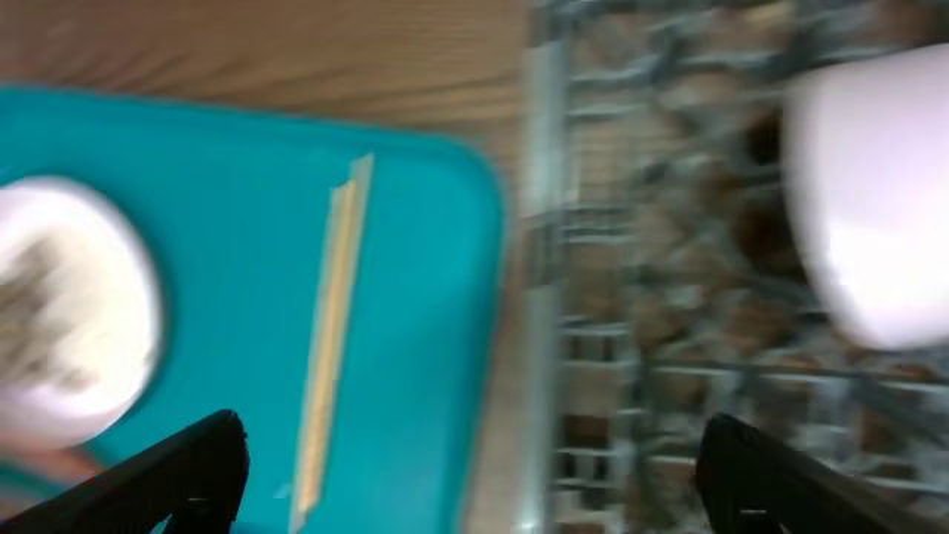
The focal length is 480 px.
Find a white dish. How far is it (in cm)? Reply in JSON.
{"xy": [875, 195], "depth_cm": 15.0}
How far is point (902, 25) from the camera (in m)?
0.241
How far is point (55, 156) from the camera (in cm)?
35.3
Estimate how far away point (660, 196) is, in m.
0.269
